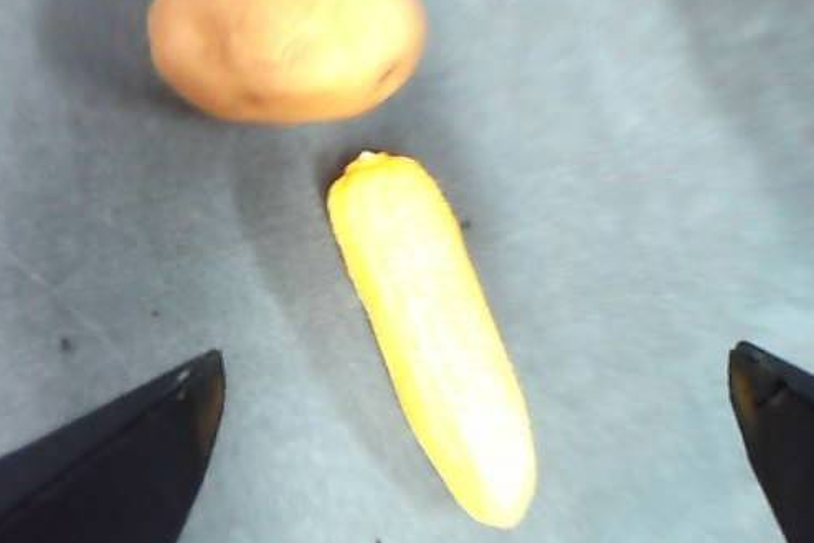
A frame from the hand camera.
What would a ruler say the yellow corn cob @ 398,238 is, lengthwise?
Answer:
13.8 centimetres
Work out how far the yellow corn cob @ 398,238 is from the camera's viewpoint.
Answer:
25.3 centimetres
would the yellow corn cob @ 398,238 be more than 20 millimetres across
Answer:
yes
